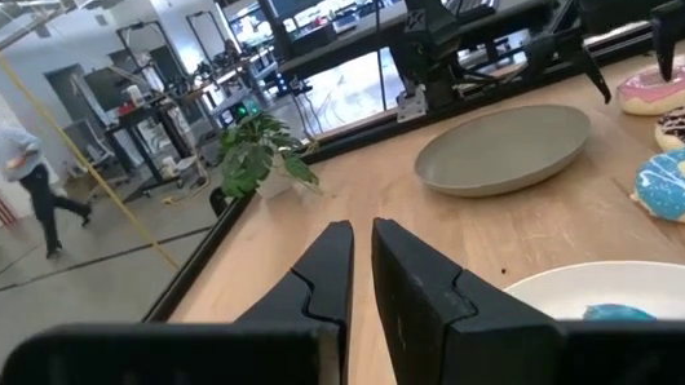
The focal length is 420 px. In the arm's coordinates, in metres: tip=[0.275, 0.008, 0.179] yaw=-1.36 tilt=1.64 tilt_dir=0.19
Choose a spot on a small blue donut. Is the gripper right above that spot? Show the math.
Small blue donut: at (672, 193)
Where the gripper would land: below the picture
Gap right in the picture ≈ 0.205 m
Gap up in the picture ≈ 0.183 m
Picture right, in the arm's axes = (cos(yaw), sin(yaw)) = (cos(-1.36), sin(-1.36)) = (0.209, -0.978)
Picture up, in the arm's axes = (-sin(yaw), cos(yaw)) = (0.978, 0.209)
Move = gap right × picture right + gap up × picture up = 0.205 × (0.209, -0.978) + 0.183 × (0.978, 0.209) = (0.222, -0.162) m
Goal = tip + move = (0.275, 0.008) + (0.222, -0.162) = (0.497, -0.154) m
Distance to move = √(0.222² + (-0.162)²) = 0.275 m
Lined up (within 0.02 m)? 0.275 ≥ 0.02, so no
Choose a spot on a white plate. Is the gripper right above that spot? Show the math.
White plate: at (679, 292)
Where the gripper would land: below the picture
Gap right in the picture ≈ 0.152 m
Gap up in the picture ≈ 0.117 m
Picture right, in the arm's axes = (cos(yaw), sin(yaw)) = (cos(-1.36), sin(-1.36)) = (0.209, -0.978)
Picture up, in the arm's axes = (-sin(yaw), cos(yaw)) = (0.978, 0.209)
Move = gap right × picture right + gap up × picture up = 0.152 × (0.209, -0.978) + 0.117 × (0.978, 0.209) = (0.146, -0.124) m
Goal = tip + move = (0.275, 0.008) + (0.146, -0.124) = (0.421, -0.116) m
Distance to move = √(0.146² + (-0.124)²) = 0.192 m
Lined up (within 0.02 m)? 0.192 ≥ 0.02, so no
